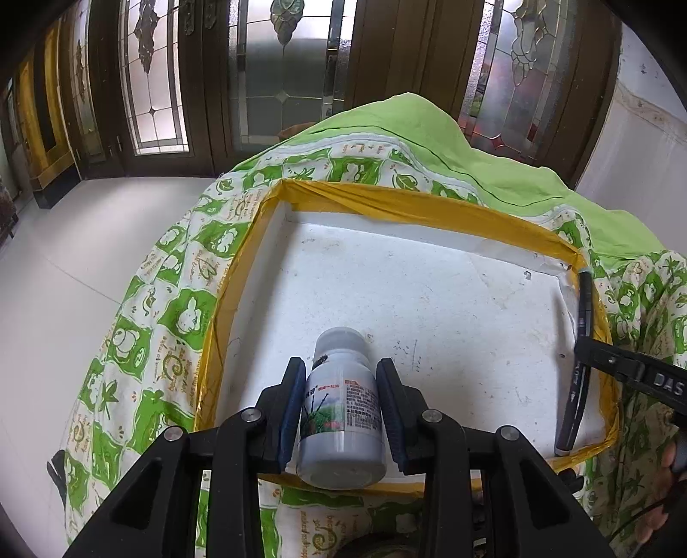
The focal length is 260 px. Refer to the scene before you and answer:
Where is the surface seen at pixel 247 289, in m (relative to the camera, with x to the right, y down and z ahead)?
(-0.055, -0.004, 0.150)

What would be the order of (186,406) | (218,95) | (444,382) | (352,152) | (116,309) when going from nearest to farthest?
(186,406) < (444,382) < (352,152) < (116,309) < (218,95)

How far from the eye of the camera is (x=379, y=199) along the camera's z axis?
18.9cm

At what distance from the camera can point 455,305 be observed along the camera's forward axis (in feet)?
0.61

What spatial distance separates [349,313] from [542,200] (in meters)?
0.31

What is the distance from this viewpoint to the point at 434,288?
7.61 inches

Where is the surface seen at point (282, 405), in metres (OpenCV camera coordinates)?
(-0.020, 0.039, 0.086)

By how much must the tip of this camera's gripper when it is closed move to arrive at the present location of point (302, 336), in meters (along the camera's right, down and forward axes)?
(-0.023, -0.009, 0.032)

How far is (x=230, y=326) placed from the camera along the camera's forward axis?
13.3cm

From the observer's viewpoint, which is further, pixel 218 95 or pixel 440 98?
pixel 218 95

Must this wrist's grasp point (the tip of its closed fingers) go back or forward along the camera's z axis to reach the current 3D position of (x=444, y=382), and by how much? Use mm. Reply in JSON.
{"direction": "forward", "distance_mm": 23}

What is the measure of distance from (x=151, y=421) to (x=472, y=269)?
0.26 metres

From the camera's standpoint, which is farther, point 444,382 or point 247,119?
point 247,119

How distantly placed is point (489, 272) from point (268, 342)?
19.1 cm

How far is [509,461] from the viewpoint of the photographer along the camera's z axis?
0.166 feet

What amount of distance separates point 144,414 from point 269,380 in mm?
79

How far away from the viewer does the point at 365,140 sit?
202 mm

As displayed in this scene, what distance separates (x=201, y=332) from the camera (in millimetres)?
150

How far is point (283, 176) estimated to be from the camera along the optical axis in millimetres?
225

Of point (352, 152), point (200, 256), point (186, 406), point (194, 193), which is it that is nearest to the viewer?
point (186, 406)

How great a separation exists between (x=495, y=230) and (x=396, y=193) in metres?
0.09

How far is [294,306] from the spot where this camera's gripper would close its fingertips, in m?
0.06

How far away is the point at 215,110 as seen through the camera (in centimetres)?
87.6

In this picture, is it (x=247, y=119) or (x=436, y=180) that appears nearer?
(x=436, y=180)

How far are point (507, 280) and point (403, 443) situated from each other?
19.9 centimetres

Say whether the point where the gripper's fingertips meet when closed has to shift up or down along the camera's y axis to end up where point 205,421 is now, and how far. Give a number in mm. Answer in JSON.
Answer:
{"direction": "down", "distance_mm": 25}

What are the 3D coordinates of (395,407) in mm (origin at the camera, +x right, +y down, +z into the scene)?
(20, 39, 85)
